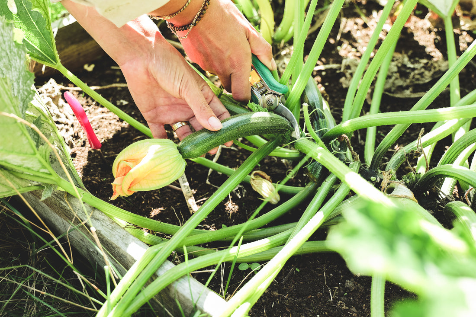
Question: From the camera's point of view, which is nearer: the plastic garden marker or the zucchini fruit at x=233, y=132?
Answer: The zucchini fruit.

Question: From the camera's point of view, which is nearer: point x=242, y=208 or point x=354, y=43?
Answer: Point x=242, y=208.

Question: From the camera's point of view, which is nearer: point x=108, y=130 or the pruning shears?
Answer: The pruning shears.

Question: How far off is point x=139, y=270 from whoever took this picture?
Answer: 24.4 in.

